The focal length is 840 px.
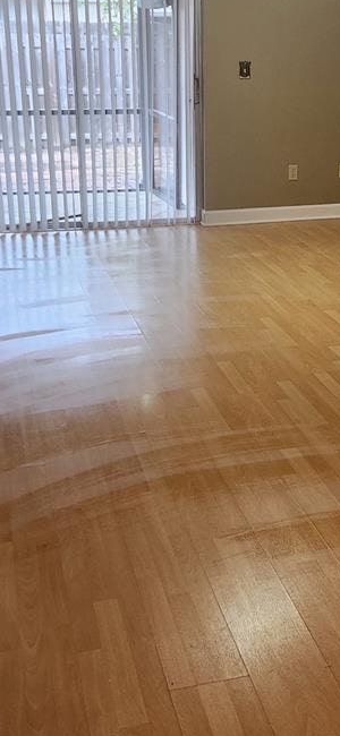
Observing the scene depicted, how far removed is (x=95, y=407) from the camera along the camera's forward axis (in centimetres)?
332

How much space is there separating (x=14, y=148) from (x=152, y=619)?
461 cm

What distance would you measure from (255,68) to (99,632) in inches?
201

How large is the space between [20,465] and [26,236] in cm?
355

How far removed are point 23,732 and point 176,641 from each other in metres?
0.42

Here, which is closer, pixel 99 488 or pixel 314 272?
pixel 99 488

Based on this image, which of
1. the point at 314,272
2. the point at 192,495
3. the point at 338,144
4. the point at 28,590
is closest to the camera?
the point at 28,590

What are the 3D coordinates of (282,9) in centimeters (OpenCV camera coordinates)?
(84, -266, 614)

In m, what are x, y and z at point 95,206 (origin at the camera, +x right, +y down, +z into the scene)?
(-0.55, -1.21, 6.34)

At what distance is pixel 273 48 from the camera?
6217 millimetres

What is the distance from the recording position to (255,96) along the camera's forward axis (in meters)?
6.30

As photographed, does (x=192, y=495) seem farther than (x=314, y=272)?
No

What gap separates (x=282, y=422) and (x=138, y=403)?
22.7 inches

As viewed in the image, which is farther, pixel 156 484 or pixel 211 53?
pixel 211 53

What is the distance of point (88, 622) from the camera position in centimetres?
213

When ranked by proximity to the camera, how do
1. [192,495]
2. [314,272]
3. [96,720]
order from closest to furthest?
1. [96,720]
2. [192,495]
3. [314,272]

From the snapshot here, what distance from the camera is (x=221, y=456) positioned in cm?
294

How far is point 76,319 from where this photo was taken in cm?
430

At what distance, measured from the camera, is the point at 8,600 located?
2225 millimetres

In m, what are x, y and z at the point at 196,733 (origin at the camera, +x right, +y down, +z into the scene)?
(0.06, 0.76, 1.79)

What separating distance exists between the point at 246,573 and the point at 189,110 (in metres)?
4.71

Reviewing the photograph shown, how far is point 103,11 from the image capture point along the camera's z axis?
587cm

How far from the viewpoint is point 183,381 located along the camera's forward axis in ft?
11.7
